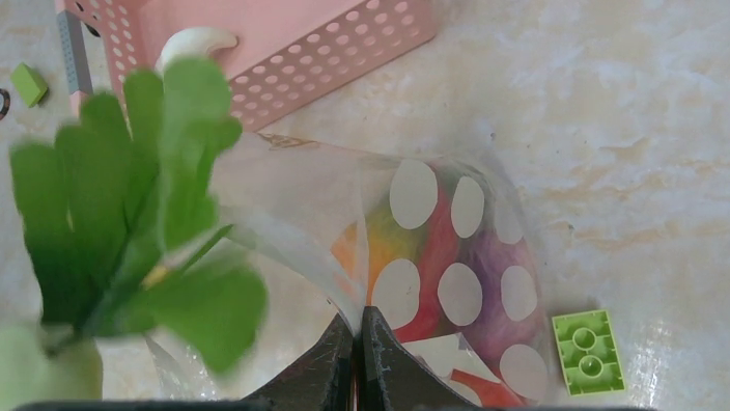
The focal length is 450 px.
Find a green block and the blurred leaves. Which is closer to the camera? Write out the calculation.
Green block: at (586, 352), depth ~ 26.5 cm
Blurred leaves: at (139, 228), depth ~ 10.5 cm
Depths: 10.5 < 26.5
Closer to the camera: blurred leaves
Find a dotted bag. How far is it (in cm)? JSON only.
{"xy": [455, 280], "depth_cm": 16.1}
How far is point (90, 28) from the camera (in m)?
0.409
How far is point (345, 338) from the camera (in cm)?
11.2
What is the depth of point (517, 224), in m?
0.305
